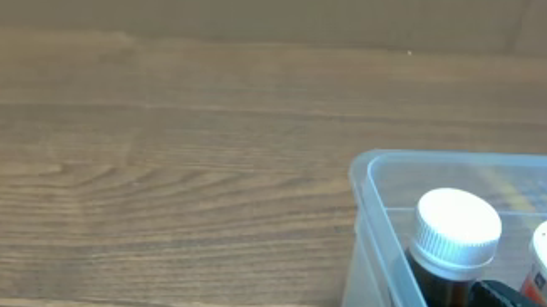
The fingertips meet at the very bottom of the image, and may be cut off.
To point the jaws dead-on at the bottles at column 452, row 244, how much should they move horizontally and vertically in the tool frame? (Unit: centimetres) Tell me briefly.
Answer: Shift 8.9 centimetres right and 5.6 centimetres down.
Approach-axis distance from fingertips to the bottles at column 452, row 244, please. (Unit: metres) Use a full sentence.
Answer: The approach depth from the fingertips to the bottles at column 452, row 244 is about 0.081 metres.
